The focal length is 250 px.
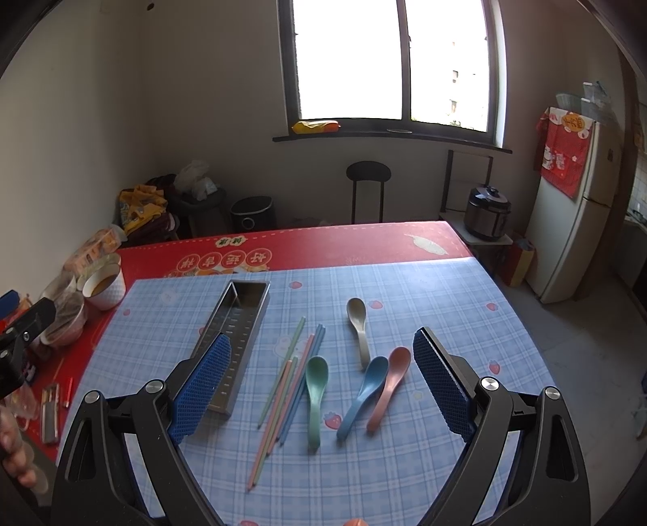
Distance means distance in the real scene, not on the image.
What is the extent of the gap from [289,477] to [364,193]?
1384 millimetres

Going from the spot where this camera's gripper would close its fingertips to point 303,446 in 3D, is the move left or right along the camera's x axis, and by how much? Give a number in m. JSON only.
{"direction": "left", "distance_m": 0.022}

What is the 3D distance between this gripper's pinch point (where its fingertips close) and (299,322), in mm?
351

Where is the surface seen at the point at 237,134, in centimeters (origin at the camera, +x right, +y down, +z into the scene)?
(-44.8, -74.4, 119.1)

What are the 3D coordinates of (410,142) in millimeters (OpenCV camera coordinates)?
(525, -726, 1240)

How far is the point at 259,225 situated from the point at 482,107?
170.4 centimetres

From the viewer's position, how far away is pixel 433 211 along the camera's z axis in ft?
4.913

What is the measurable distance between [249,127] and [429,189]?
113.1 cm

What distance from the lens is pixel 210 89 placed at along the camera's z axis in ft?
3.336

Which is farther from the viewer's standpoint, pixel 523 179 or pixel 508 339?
pixel 523 179

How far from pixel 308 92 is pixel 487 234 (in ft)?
4.273

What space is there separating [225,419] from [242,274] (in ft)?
1.200

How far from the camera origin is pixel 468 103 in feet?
3.876

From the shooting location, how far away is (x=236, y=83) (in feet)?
3.347

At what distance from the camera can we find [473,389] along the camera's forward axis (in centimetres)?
6.7

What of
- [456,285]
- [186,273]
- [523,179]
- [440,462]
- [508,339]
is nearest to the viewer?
[440,462]

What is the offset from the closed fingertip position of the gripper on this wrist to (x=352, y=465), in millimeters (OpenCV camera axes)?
(44, 226, 128)

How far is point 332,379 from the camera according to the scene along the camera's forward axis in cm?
37.1

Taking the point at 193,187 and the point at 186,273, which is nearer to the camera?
the point at 186,273

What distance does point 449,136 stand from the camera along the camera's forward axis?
130.3 centimetres

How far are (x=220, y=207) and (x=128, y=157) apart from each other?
2.154 ft

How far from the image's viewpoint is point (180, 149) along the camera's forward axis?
47.21 inches

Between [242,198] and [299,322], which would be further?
[242,198]

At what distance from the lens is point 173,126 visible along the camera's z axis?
43.65 inches

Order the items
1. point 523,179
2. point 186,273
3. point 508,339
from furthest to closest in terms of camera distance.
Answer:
1. point 523,179
2. point 186,273
3. point 508,339

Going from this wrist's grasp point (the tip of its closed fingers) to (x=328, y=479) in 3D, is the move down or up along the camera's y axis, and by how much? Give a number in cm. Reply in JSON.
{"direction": "down", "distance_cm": 24.0}

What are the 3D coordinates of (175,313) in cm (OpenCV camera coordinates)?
(-33.0, 10.2, 50.2)
